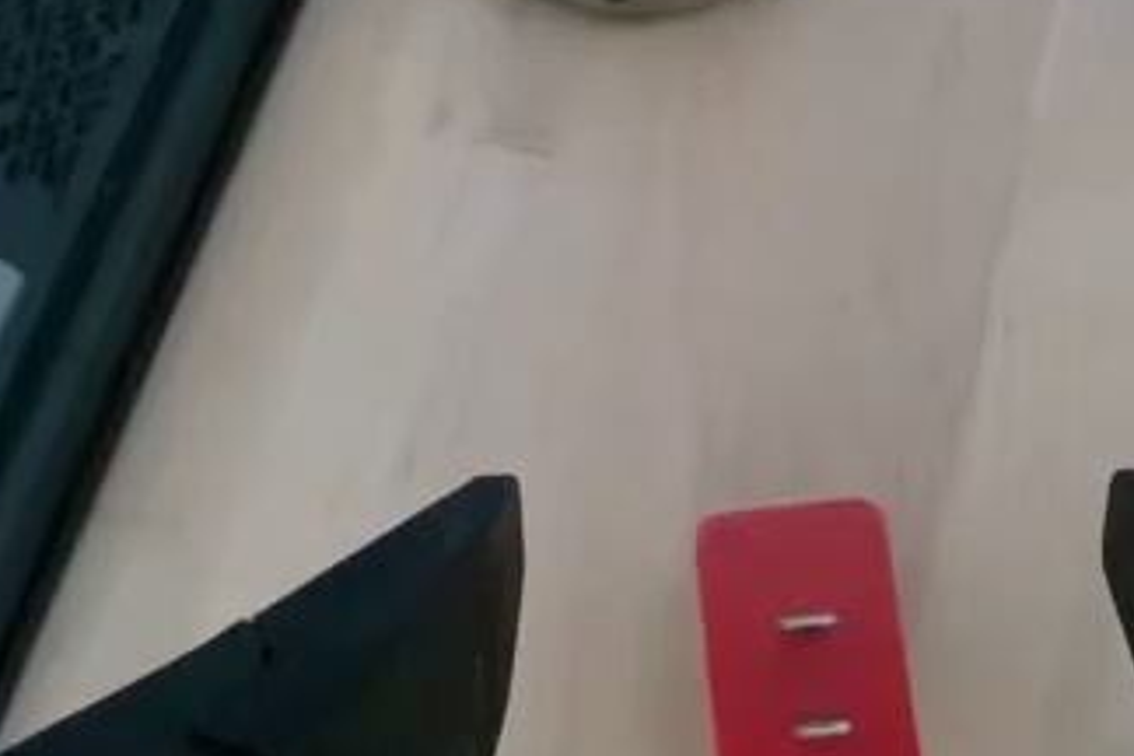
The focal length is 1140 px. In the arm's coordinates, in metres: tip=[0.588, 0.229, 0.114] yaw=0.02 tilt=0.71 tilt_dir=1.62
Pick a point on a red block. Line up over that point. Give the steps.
Red block: pixel (810, 670)
Going straight down, the gripper lands at: (790, 576)
Offset right in the image ≈ 0.002 m
Offset up in the image ≈ -0.012 m
Image right, in the arm's axes = (cos(yaw), sin(yaw)) = (cos(0.02), sin(0.02)) = (1.000, 0.020)
Image up, in the arm's axes = (-sin(yaw), cos(yaw)) = (-0.020, 1.000)
Move = offset right × image right + offset up × image up = 0.002 × (1.000, 0.020) + (-0.012) × (-0.020, 1.000) = (0.002, -0.012) m
Target = tip + move = (0.588, 0.229) + (0.002, -0.012) = (0.590, 0.217) m
Length of the move = √(0.002² + (-0.012)²) = 0.012 m
Already lined up (within 0.02 m)? 0.012 < 0.02, so yes
